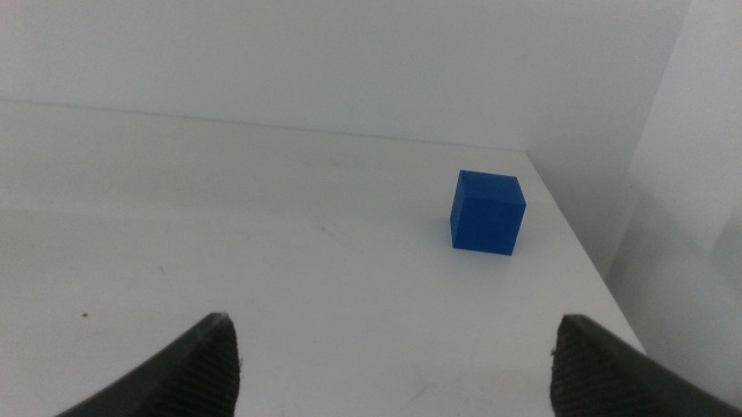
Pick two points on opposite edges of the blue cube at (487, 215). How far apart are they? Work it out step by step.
True size: about 7.0 cm
Edges: (482, 252), (493, 174)
Size in pixels = sqrt((493 - 482)^2 + (252 - 174)^2) = 79 px
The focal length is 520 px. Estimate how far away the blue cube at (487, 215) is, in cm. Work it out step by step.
Depth = focal length * true size / size in pixels = 520 * 7.0 / 79 = 46.1 cm
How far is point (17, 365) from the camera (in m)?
0.29
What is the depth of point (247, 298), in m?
0.37
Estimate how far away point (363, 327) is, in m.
0.36
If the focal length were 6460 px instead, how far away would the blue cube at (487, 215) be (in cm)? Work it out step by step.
Depth = focal length * true size / size in pixels = 6460 * 7.0 / 79 = 572.4 cm
